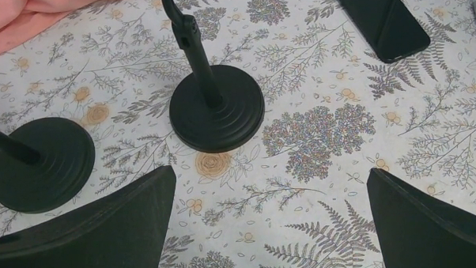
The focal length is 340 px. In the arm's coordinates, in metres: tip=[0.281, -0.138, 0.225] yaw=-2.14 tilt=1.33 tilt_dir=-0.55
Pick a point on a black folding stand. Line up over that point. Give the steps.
Black folding stand: pixel (42, 164)
Spot straight below the gripper: (284, 244)
Error right in the picture ≈ -0.266 m
Error up in the picture ≈ 0.079 m
Picture right, in the arm's axes = (cos(yaw), sin(yaw)) = (cos(-2.14), sin(-2.14)) = (-0.539, -0.842)
Picture up, in the arm's axes = (-sin(yaw), cos(yaw)) = (0.842, -0.539)
Move = error right × picture right + error up × picture up = -0.266 × (-0.539, -0.842) + 0.079 × (0.842, -0.539) = (0.210, 0.181) m
Goal = tip + move = (0.281, -0.138) + (0.210, 0.181) = (0.491, 0.043) m
Length of the move = √(0.210² + 0.181²) = 0.277 m
Lined up before moving (within 0.02 m)? 0.277 ≥ 0.02, so no
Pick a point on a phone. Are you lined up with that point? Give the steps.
Phone: pixel (393, 32)
Spot straight below the gripper: (284, 244)
Error right in the picture ≈ 0.143 m
Error up in the picture ≈ 0.261 m
Picture right, in the arm's axes = (cos(yaw), sin(yaw)) = (cos(-2.14), sin(-2.14)) = (-0.539, -0.842)
Picture up, in the arm's axes = (-sin(yaw), cos(yaw)) = (0.842, -0.539)
Move = error right × picture right + error up × picture up = 0.143 × (-0.539, -0.842) + 0.261 × (0.842, -0.539) = (0.143, -0.261) m
Goal = tip + move = (0.281, -0.138) + (0.143, -0.261) = (0.424, -0.399) m
Length of the move = √(0.143² + (-0.261)²) = 0.298 m
Lined up (within 0.02 m)? 0.298 ≥ 0.02, so no
